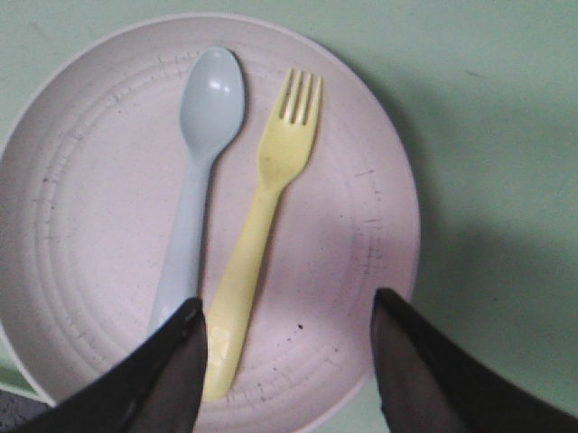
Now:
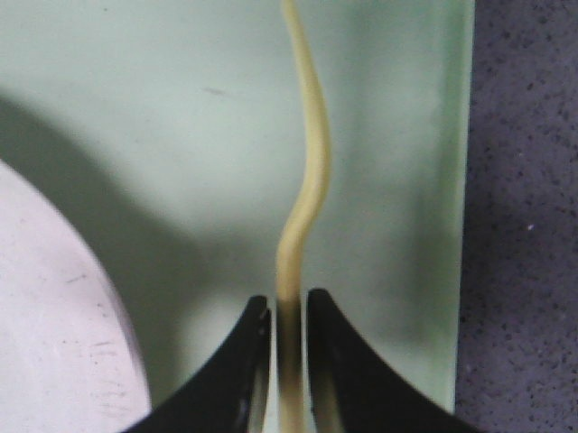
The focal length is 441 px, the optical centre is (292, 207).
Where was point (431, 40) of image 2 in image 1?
out of view
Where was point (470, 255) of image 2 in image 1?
out of view
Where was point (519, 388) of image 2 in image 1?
out of view
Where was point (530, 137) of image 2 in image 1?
out of view
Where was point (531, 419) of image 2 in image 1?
out of view
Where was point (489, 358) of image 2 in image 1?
out of view
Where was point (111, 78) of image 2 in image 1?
[409, 45]
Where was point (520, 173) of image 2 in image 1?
out of view
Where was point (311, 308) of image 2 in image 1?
on the gripper
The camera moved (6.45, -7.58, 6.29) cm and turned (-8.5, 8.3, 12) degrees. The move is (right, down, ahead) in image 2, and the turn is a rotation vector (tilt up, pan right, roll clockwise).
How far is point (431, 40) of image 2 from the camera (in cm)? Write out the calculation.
Match in image 1: out of view, so can't triangulate
Estimated depth ≈ 14.5 cm
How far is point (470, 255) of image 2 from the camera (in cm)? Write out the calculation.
Match in image 1: out of view, so can't triangulate
Estimated depth ≈ 15.6 cm
